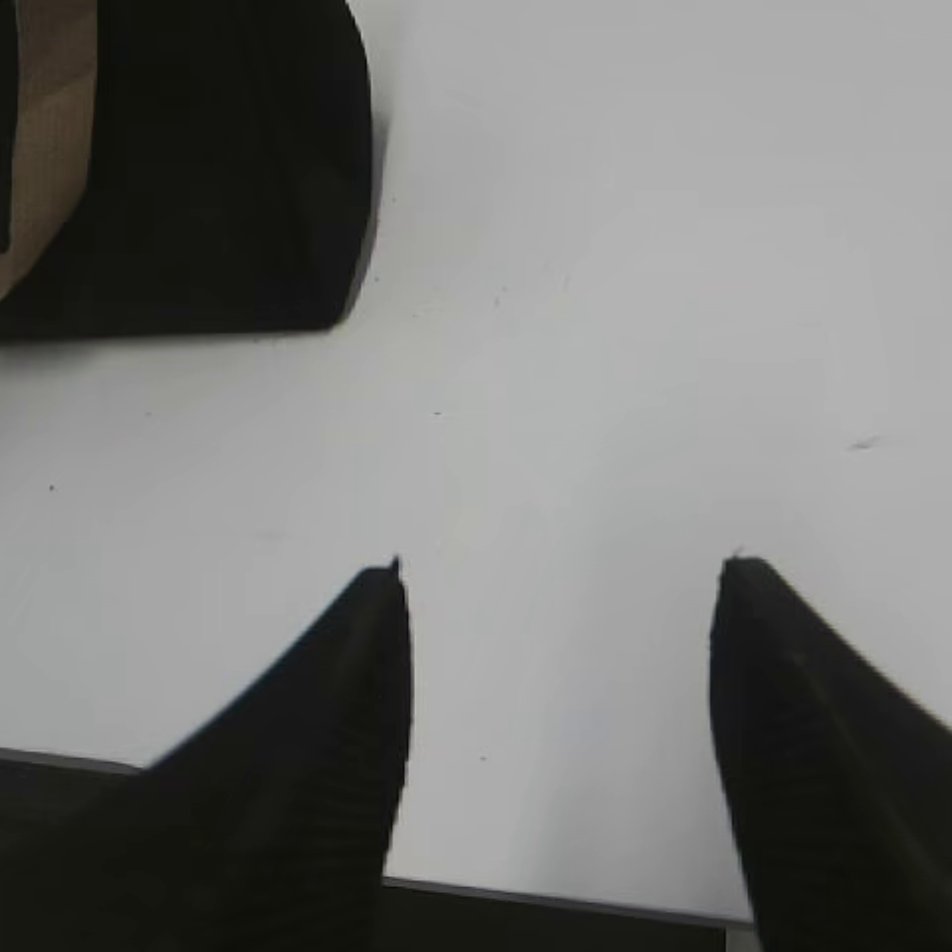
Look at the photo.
The lateral move that lines the hand up with the bag near 18,58 is 0.18 metres left.
In the gripper's forward direction, the gap from the tips to the bag near 18,58 measures 0.27 metres.
